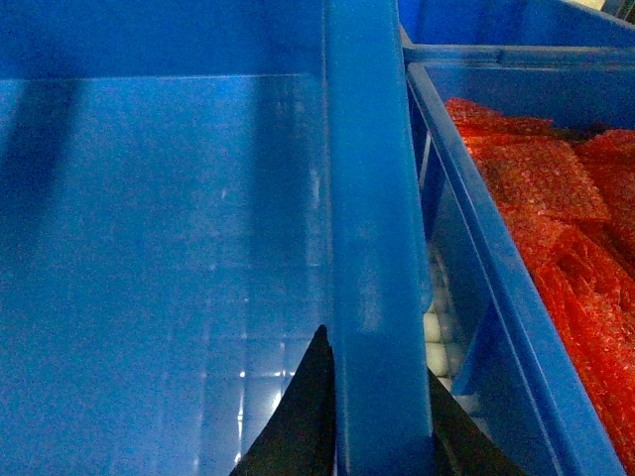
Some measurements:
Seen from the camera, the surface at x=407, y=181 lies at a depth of 77 mm.
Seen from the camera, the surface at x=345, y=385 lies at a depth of 67 mm.
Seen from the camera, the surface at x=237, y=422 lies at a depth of 201 mm.
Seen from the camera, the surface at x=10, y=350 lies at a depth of 219 mm.
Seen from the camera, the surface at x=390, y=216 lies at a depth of 74 mm.
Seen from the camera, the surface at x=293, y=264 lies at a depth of 242 mm.
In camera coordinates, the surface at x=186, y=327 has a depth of 221 mm.
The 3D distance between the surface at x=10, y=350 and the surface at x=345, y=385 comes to 237 mm.
